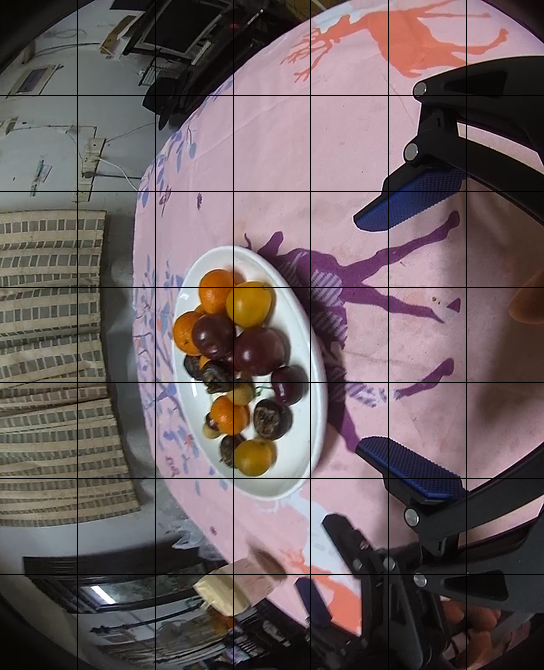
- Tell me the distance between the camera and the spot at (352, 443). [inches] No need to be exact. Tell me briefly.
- Depth: 7 in.
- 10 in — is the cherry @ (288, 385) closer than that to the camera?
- Yes
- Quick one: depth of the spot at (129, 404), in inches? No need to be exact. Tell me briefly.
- Depth: 40 in.
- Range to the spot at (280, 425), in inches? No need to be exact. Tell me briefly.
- Depth: 8 in.
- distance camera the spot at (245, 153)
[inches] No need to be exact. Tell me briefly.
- 9 in, roughly.
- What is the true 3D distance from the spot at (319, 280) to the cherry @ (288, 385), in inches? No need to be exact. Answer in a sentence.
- It comes to 3 in.
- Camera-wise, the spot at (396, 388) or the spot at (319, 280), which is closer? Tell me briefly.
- The spot at (396, 388), I think.
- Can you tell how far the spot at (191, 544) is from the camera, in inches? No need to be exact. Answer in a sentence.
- The spot at (191, 544) sits about 38 in away.
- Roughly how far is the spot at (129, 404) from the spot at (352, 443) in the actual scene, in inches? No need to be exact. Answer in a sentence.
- They're about 46 in apart.
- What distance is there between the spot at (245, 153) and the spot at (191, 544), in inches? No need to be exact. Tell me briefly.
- ~62 in
